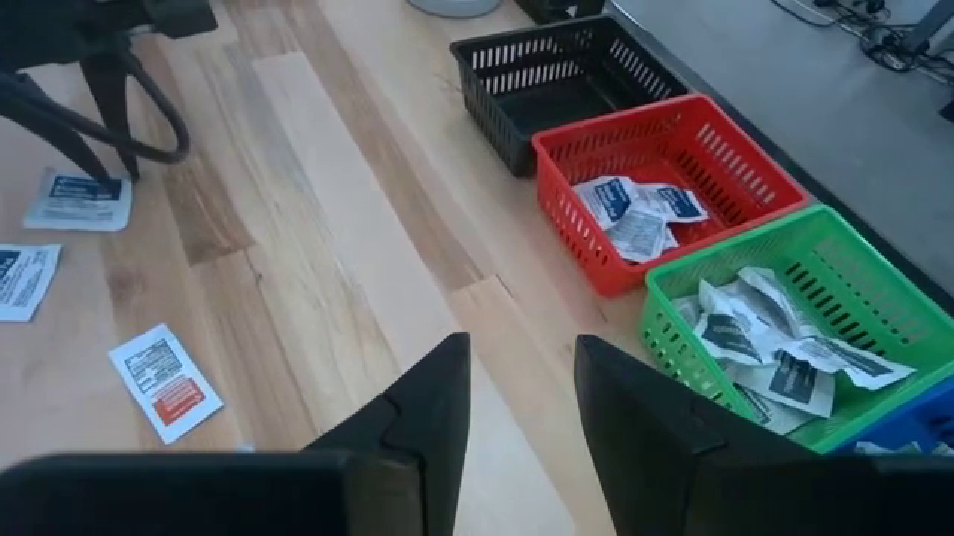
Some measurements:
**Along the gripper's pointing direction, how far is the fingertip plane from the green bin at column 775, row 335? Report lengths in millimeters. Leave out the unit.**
160

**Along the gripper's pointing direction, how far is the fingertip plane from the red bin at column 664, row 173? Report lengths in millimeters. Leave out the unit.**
294

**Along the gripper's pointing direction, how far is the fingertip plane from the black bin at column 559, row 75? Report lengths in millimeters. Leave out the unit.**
364

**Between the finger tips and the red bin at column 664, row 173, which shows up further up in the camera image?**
The red bin at column 664, row 173

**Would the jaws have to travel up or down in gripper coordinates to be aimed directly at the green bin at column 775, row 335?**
down

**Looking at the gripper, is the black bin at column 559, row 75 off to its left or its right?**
right

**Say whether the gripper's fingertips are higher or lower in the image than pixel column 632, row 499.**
Higher

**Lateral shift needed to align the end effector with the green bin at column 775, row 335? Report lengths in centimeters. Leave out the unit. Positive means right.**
16.7

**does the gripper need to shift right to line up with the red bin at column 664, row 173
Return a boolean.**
True

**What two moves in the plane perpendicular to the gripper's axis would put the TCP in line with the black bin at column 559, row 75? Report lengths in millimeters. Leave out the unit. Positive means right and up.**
61, 66

